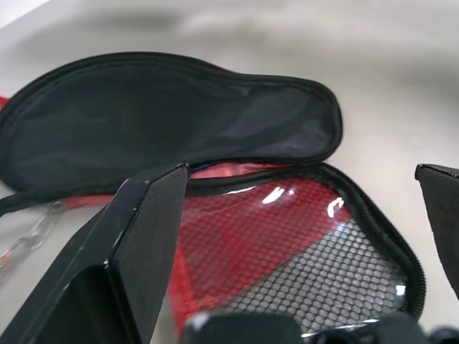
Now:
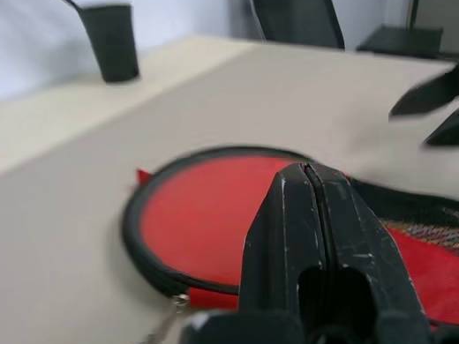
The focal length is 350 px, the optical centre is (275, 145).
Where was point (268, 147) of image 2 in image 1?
[143, 52]
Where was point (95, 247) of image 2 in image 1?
out of view
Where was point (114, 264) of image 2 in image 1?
out of view
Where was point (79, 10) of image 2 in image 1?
out of view
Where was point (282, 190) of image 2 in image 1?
on the gripper
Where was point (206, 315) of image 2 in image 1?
on the gripper
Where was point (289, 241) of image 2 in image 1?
on the gripper
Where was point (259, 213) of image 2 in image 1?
on the gripper
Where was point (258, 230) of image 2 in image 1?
on the gripper
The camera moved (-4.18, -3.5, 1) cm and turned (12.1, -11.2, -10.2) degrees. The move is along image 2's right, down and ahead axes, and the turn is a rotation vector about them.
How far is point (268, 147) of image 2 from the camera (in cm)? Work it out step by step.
Same point in image 1: (143, 52)
Lens distortion: small
With the camera's turn undone = (143, 52) rotated by (-12.1, 11.2, 10.2) degrees = (230, 116)
Disparity in x = 230 - 268 = -38 px
Pixels from centre = 230 - 275 = -45 px
Depth = (focal length × move right - pixels from centre × move ahead) / disparity = (350 × (-4.18) - (-45) × 1) / (-38) = (-1463 - (-45)) / (-38) = -1418 / (-38) = 37.3 cm
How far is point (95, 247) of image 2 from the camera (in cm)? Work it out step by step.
Same point in image 1: out of view, so can't triangulate
Depth ≈ 26.1 cm
